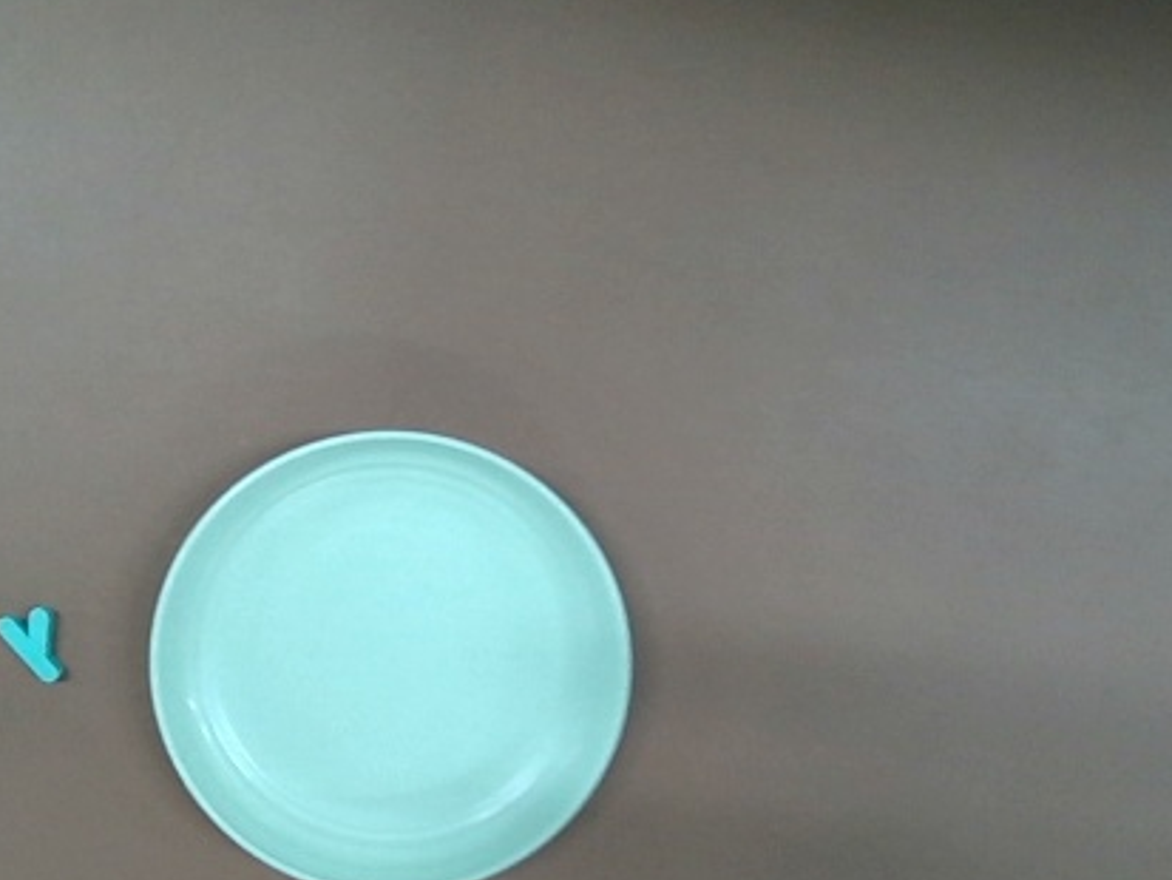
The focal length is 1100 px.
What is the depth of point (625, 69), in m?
0.44
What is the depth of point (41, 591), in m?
0.48
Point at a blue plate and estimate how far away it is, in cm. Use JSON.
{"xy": [395, 637], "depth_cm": 47.3}
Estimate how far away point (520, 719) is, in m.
0.48
